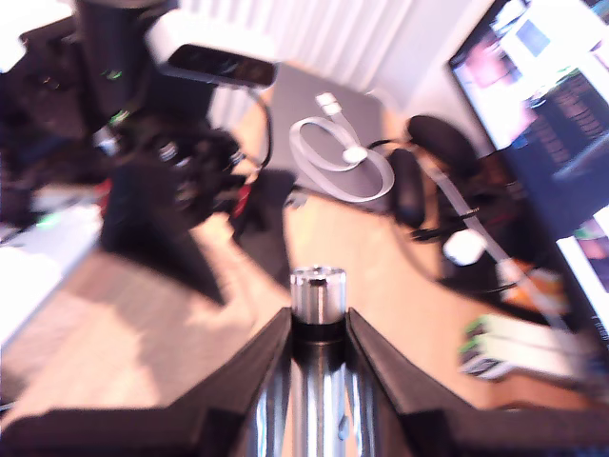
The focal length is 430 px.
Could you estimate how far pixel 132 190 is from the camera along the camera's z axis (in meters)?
0.228

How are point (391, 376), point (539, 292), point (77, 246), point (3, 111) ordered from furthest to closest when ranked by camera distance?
point (539, 292)
point (77, 246)
point (3, 111)
point (391, 376)

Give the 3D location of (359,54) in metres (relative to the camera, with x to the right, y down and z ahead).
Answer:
(0.117, -0.416, 1.041)

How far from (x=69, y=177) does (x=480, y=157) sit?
0.797 meters

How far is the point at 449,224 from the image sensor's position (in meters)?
0.730

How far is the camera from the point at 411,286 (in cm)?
63.2

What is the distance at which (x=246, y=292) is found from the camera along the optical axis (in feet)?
1.718

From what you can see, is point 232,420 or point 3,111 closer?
point 232,420

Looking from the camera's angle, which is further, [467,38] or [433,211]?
[467,38]

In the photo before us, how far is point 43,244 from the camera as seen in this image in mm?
468

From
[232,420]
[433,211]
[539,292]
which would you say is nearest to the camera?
[232,420]

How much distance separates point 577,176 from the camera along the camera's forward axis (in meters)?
0.561

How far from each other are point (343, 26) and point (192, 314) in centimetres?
79.8

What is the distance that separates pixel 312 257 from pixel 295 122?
295 mm

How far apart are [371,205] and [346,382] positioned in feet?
1.955

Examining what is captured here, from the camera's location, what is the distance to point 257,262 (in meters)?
0.268

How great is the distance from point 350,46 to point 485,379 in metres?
0.793

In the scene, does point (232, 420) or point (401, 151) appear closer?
point (232, 420)

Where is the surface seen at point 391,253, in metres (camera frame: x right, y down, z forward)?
(0.123, 0.039, 0.658)

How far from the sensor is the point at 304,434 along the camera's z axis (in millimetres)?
123

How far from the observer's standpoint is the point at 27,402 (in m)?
0.377

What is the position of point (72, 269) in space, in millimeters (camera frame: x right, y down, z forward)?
(-254, 45, 466)

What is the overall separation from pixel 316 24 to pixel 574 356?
0.849 meters
